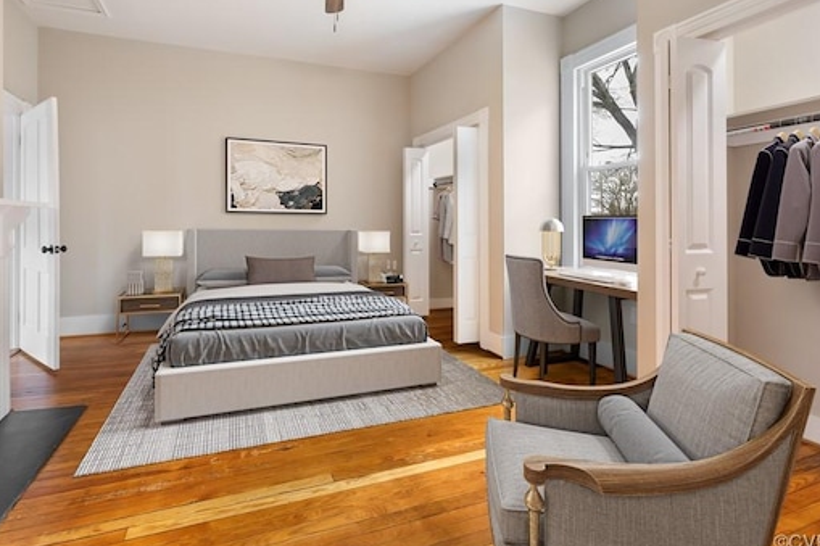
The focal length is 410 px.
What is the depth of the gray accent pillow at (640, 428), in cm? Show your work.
Edge pixels: (602, 398), (666, 463)
Actual size ≈ 28.3 cm
Apparent size = √((666 − 602)² + (463 − 398)²) = 91 px
Depth = focal length × actual size ÷ apparent size = 410 × 28.3 ÷ 91 = 127.5 cm
